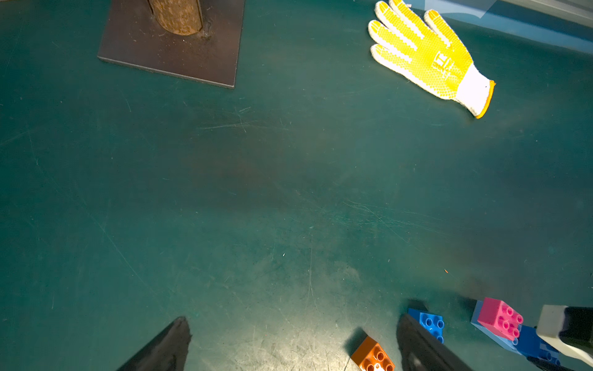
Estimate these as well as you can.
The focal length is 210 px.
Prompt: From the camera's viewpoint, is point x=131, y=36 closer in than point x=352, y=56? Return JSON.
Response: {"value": true}

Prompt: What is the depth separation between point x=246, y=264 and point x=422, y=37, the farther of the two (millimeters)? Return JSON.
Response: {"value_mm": 92}

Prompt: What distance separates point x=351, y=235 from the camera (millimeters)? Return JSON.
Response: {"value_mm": 258}

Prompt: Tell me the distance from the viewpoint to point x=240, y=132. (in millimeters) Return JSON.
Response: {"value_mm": 250}

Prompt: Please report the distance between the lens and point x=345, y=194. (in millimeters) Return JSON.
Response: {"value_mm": 266}

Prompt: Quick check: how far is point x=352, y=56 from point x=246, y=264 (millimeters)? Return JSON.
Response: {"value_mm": 306}

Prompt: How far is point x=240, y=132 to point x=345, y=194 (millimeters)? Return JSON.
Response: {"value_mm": 150}

